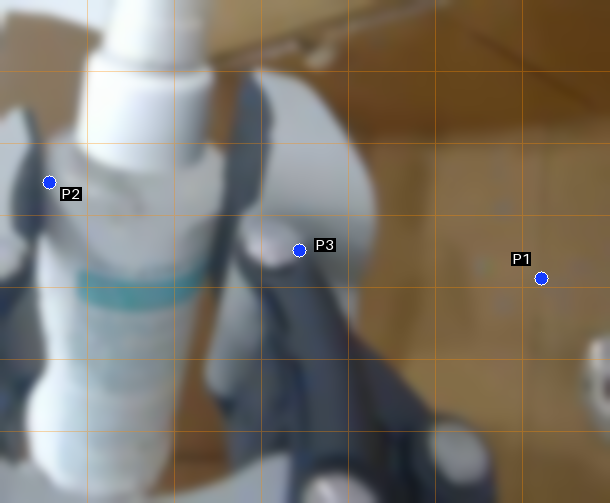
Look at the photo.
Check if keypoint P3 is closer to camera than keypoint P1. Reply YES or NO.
YES.
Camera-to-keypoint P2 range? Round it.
10 cm.
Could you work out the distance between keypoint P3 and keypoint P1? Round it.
28 cm.
